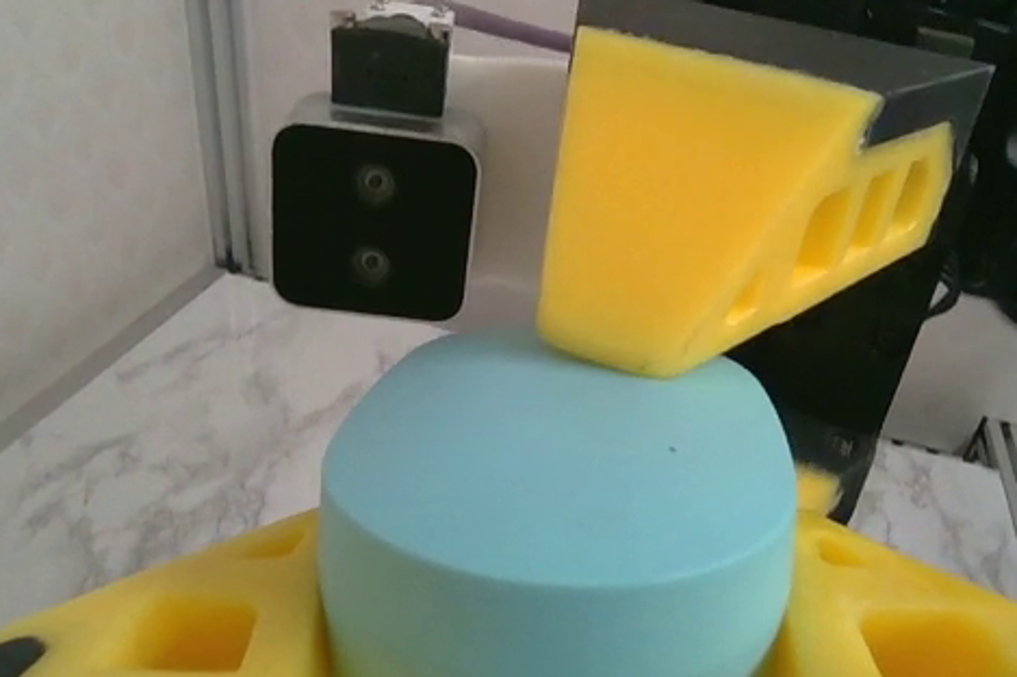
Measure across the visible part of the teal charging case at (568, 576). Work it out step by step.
Real size: about 3.5 cm
Endpoints: (320, 563), (788, 589)
Size in the image = sqrt((788 - 320)^2 + (589 - 563)^2) = 469 px
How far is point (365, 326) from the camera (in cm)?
75.4
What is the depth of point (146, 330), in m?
0.726
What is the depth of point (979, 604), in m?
0.066
